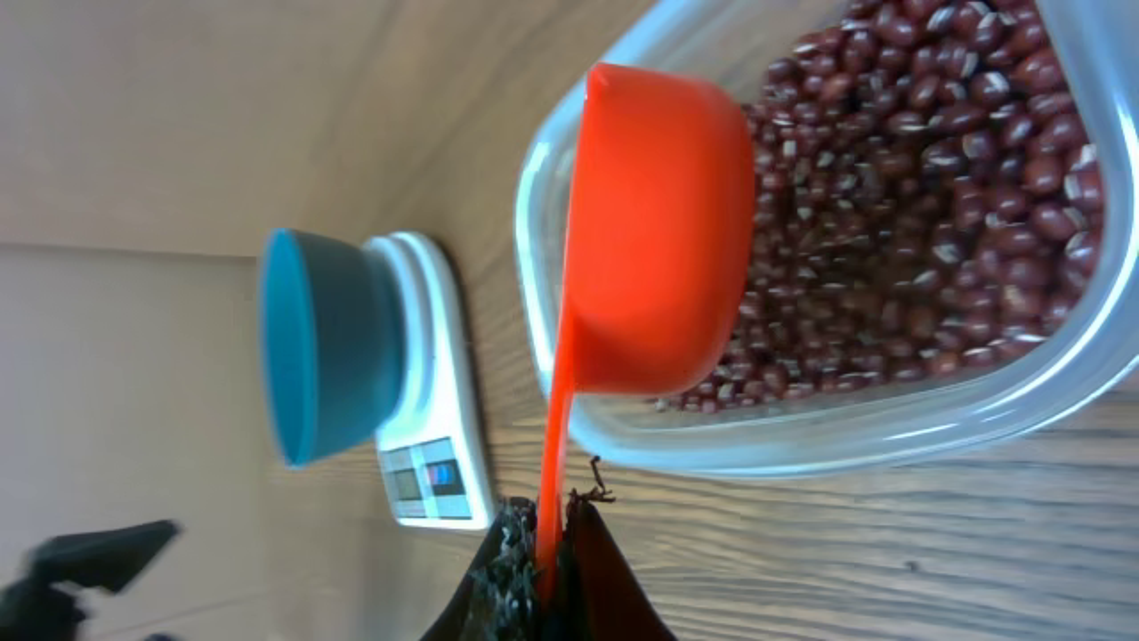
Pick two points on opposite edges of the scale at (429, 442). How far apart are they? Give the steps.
Physical size ≈ 21.1 cm
Edge pixels: (393, 233), (444, 528)
Apparent size = √((444 - 393)² + (528 - 233)²) = 299 px
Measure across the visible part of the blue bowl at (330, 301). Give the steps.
Physical size ≈ 13.8 cm
Edge pixels: (331, 239), (331, 453)
Apparent size = 453 - 239 = 214 px
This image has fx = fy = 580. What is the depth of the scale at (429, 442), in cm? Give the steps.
Distance = focal length × physical size / apparent size = 580 × 21.1 / 299 = 40.9 cm
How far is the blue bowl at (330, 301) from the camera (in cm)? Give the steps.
Distance = focal length × physical size / apparent size = 580 × 13.8 / 214 = 37.4 cm
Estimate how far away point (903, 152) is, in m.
0.140
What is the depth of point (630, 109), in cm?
9.2
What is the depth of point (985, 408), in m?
0.098
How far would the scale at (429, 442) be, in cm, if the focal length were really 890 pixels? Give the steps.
Distance = focal length × physical size / apparent size = 890 × 21.1 / 299 = 62.8 cm
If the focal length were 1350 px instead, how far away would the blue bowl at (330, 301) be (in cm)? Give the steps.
Distance = focal length × physical size / apparent size = 1350 × 13.8 / 214 = 87.1 cm
